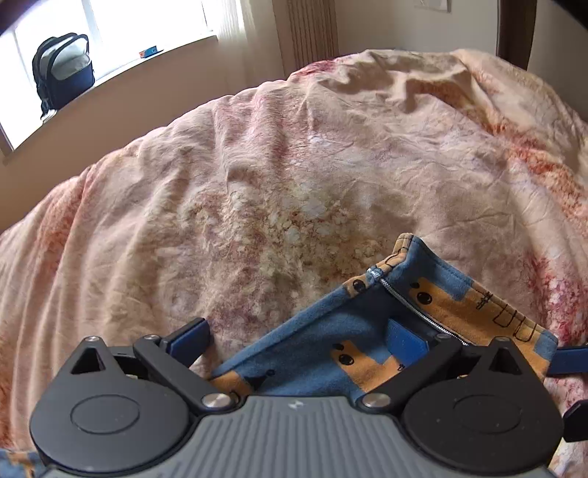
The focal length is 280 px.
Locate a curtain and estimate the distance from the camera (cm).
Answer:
(312, 33), 109.1 cm

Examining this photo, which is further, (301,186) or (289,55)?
(289,55)

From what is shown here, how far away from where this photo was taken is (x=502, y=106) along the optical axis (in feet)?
0.84

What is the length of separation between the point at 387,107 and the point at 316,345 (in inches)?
9.67

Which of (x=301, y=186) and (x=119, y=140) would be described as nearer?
(x=301, y=186)

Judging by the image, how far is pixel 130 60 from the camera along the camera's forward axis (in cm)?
116.1

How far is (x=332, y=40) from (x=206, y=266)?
1.56 meters

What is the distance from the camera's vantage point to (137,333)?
148 millimetres

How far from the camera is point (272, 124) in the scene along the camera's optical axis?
0.24m

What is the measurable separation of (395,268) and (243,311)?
89mm

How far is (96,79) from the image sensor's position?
104.1cm

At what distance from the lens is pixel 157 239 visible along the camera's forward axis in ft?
0.61

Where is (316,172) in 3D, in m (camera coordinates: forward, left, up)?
(0.197, -0.015, 0.061)

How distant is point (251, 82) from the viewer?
122.7cm

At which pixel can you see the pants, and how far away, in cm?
(367, 331), 13.3 cm

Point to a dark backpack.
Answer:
[62, 70]

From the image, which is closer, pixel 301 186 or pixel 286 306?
pixel 286 306

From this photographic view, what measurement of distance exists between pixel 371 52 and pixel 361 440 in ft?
1.46

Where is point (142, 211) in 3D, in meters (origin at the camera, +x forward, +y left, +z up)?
(0.207, 0.133, 0.038)

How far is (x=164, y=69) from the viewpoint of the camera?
39.91 inches
